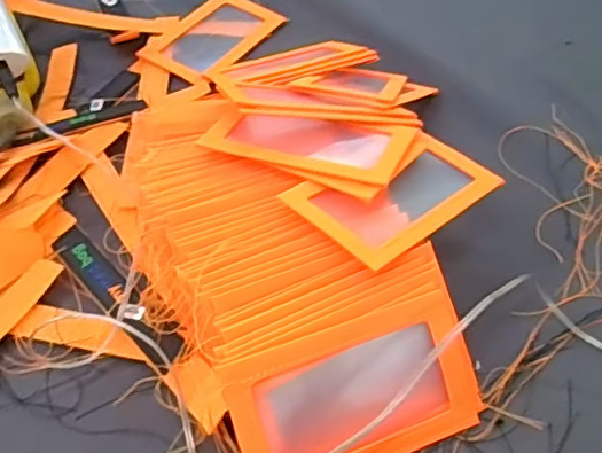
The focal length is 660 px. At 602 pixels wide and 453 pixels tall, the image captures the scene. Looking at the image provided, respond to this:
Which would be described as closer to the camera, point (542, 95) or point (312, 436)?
point (312, 436)

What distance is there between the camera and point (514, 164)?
406 mm

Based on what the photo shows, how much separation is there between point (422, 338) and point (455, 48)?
0.270m

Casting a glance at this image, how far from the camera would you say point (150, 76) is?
1.579 feet

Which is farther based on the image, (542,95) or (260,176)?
(542,95)

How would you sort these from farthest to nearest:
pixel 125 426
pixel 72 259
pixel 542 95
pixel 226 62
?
pixel 226 62, pixel 542 95, pixel 72 259, pixel 125 426

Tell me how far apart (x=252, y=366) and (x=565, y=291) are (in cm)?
17.4

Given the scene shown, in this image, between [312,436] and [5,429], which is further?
[5,429]

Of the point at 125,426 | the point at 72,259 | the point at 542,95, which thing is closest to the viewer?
the point at 125,426

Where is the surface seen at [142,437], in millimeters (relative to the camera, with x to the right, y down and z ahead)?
(-72, 97, 300)

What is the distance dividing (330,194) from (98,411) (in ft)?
0.492

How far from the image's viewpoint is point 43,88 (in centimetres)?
47.8

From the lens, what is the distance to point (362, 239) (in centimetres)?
29.7

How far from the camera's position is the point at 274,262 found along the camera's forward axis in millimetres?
298

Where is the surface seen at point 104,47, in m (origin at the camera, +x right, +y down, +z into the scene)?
(-0.151, -0.137, 0.512)

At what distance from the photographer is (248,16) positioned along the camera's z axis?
524 mm

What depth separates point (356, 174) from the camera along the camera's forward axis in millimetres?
318

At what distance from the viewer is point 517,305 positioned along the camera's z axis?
1.110 feet

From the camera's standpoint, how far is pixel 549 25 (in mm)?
503

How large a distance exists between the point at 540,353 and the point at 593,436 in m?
0.045

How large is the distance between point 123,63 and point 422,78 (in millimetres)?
222

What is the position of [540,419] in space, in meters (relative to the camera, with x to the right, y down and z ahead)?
(0.109, 0.087, 0.293)

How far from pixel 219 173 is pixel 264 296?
0.269 ft
